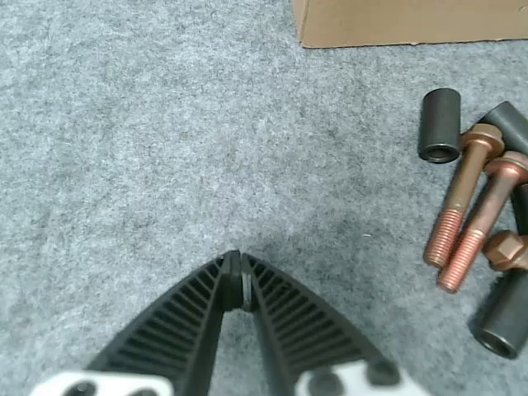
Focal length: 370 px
Q: Along its longest axis, how long is the sleeve? (Unit: cm) A rough figure will do.
A: 4
Q: The sleeve — depth? (Unit: cm) A rough figure will do.
A: 18
